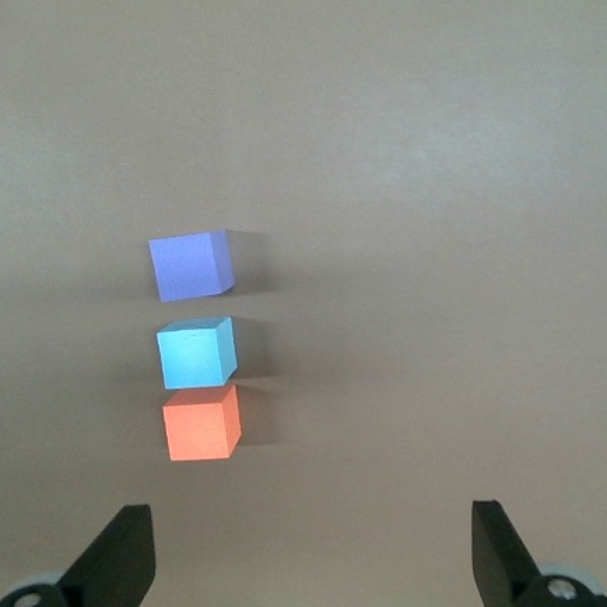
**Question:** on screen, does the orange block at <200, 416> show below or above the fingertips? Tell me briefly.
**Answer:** In the picture, the orange block at <200, 416> is above the fingertips.

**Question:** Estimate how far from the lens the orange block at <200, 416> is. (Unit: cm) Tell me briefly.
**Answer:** The depth is 55.7 cm.

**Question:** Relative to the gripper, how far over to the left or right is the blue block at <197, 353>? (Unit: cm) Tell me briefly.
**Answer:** Should be 13.5 cm to the left.

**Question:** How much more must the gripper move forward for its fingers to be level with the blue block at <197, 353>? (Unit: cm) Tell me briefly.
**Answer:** 37.4 cm in the pointing direction.

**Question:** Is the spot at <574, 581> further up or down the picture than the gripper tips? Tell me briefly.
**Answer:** The spot at <574, 581> is further down in the picture.

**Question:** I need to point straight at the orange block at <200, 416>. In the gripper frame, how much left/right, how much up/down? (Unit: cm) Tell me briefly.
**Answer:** It's 13.8 cm to the left and 9.0 cm down.

